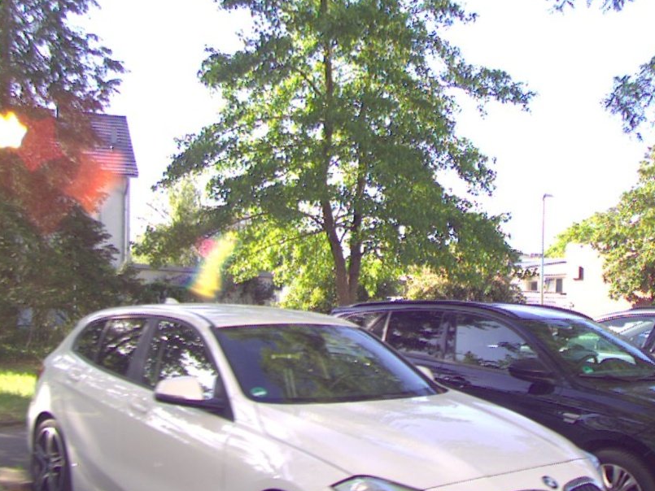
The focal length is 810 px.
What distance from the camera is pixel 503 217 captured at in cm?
1731

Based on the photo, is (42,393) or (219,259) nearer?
(42,393)

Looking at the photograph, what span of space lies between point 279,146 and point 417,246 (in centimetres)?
443

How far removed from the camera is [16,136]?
18615mm

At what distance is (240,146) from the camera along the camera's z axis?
1888 cm

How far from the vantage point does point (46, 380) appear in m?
5.67

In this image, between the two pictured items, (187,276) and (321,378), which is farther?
(187,276)

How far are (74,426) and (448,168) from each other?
54.1ft

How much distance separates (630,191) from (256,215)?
25.9 meters

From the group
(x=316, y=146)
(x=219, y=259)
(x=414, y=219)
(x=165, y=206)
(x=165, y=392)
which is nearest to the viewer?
(x=165, y=392)

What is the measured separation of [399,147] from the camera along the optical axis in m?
16.7

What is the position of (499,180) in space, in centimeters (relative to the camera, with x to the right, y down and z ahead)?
(427, -154, 2036)

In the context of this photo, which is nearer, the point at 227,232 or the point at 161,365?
the point at 161,365

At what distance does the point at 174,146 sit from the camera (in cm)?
1979

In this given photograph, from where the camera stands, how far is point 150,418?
442cm

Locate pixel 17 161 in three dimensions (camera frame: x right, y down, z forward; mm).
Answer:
(-6819, -1768, 17939)

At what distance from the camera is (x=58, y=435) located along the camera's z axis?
5428mm

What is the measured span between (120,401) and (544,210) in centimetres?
2623

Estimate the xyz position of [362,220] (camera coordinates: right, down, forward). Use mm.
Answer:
(865, -580, 20187)

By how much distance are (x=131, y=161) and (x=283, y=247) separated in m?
13.9

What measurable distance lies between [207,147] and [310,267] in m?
4.87

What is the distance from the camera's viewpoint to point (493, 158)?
68.7 feet

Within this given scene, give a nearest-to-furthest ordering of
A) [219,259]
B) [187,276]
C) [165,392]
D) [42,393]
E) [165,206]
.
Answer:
1. [165,392]
2. [42,393]
3. [219,259]
4. [187,276]
5. [165,206]
